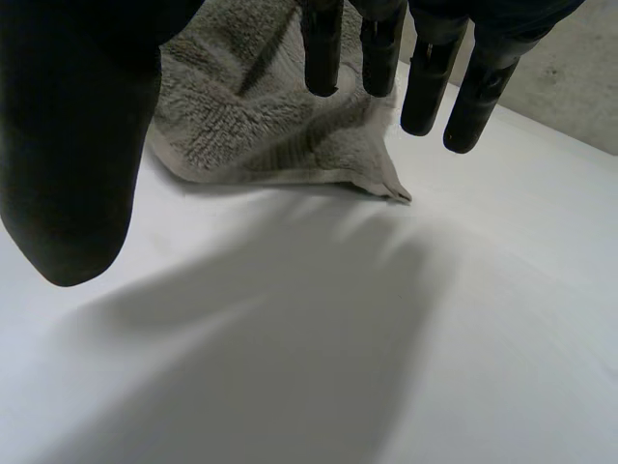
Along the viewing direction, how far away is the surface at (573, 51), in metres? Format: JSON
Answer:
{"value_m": 0.60}
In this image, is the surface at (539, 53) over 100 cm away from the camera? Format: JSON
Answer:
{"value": false}
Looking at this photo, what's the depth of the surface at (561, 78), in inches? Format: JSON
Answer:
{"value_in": 24}
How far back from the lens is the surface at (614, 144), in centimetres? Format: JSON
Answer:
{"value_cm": 60}
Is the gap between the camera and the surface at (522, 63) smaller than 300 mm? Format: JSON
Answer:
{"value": false}
